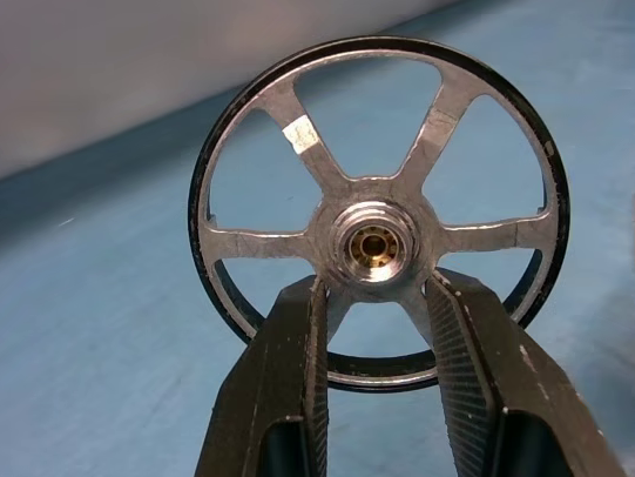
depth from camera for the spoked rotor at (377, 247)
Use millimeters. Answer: Its depth is about 98 mm.
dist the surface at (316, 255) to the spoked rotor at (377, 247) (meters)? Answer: Close to 0.013 m.
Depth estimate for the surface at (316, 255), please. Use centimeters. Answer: Depth: 10.1 cm.
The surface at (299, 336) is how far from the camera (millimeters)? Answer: Roughly 75 mm.
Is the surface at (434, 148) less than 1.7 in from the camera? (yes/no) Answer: No.
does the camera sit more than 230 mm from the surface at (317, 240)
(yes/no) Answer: No.
